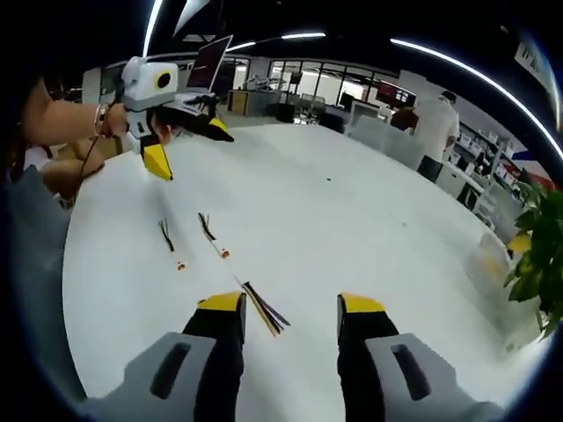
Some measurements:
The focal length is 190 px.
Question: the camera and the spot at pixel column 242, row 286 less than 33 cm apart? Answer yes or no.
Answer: Yes

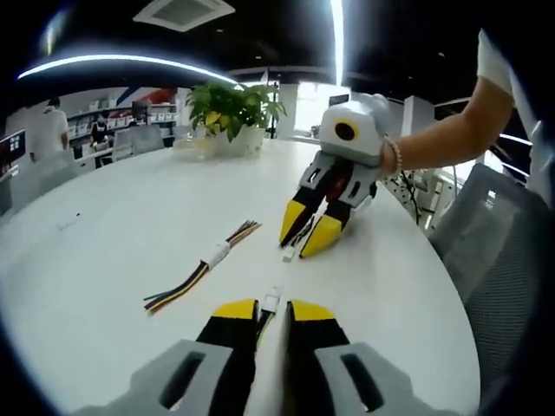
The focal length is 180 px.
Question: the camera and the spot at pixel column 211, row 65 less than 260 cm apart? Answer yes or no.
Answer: No

